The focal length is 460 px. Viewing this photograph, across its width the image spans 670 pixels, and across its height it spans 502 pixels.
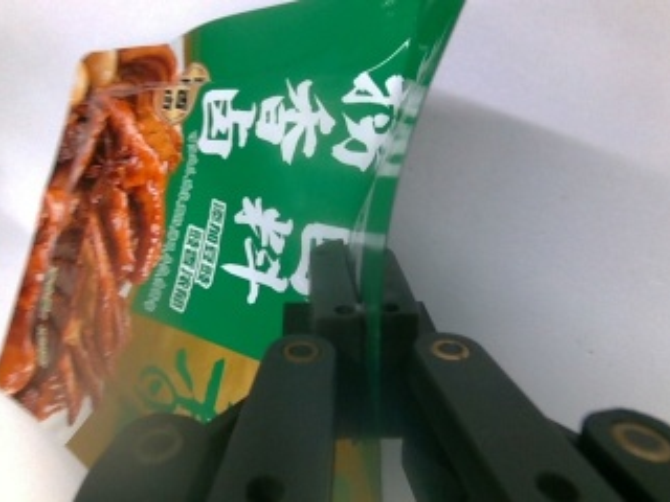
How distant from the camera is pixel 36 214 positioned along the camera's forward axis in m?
0.195

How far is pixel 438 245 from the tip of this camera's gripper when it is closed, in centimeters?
3.6

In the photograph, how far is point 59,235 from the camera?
17.4 centimetres

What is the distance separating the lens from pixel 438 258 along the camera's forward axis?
134mm

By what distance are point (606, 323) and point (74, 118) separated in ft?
0.667

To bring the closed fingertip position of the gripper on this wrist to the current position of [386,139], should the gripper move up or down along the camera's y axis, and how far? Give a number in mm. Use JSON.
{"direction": "up", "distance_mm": 35}

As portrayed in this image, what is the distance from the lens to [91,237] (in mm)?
165

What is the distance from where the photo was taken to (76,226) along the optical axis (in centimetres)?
17.0

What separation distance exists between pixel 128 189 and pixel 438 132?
110 millimetres

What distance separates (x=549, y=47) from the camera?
13.4 centimetres

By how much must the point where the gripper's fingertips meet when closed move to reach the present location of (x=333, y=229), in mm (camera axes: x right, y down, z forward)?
(-2, -12, 7)

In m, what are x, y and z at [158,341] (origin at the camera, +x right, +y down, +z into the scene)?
(-0.058, 0.030, 0.144)

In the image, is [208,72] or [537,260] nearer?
[537,260]

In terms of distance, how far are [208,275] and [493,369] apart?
0.305 feet

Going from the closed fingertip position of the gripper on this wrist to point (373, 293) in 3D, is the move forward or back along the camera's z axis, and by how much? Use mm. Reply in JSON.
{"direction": "back", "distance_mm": 27}

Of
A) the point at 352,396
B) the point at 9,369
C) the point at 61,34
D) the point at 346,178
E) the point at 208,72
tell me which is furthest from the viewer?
the point at 61,34

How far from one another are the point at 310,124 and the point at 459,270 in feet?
0.194

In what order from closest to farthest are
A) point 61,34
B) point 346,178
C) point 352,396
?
point 352,396 → point 346,178 → point 61,34

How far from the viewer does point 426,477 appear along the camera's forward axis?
6.9 centimetres

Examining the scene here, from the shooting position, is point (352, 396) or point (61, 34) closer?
point (352, 396)

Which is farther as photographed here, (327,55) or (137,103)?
(137,103)

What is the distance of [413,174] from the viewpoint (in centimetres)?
14.0

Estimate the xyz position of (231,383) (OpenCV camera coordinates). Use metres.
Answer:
(-0.029, 0.037, 0.124)

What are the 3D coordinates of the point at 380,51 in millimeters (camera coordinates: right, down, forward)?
(12, -52, 120)

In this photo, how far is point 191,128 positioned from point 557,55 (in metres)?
0.116

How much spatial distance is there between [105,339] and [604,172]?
0.167 metres

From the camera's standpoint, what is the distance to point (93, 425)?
16.3 centimetres
